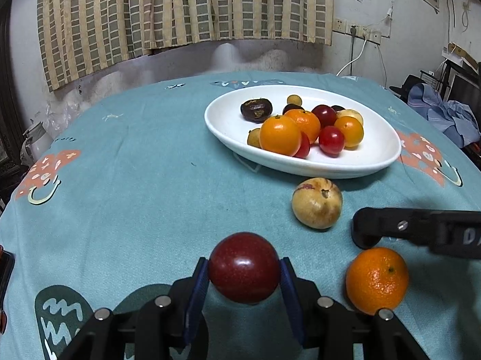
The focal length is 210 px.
proximity winner the red fruit at (244, 262) vs the white oval plate = red fruit
the red fruit at (244, 262) physical width (centimeters) = 4.0
